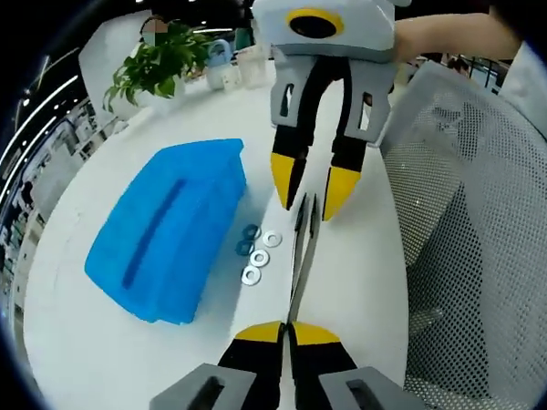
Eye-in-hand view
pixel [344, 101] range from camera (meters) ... 0.11
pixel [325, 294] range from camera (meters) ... 0.12
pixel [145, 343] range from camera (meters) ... 0.11
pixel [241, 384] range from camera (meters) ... 0.04
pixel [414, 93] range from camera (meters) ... 0.19
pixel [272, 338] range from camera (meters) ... 0.08
